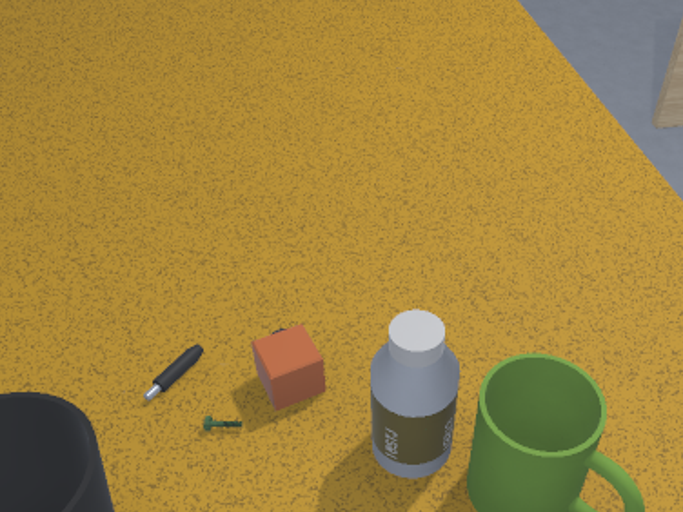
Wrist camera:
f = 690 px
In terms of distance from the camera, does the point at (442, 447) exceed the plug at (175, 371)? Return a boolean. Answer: false
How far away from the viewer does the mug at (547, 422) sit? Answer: about 40.6 centimeters
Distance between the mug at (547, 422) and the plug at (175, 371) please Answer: about 24.5 centimeters
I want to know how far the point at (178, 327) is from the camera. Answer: about 51.9 centimeters
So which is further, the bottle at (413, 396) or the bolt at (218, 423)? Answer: the bolt
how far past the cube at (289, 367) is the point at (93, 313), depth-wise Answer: about 9.5 centimeters
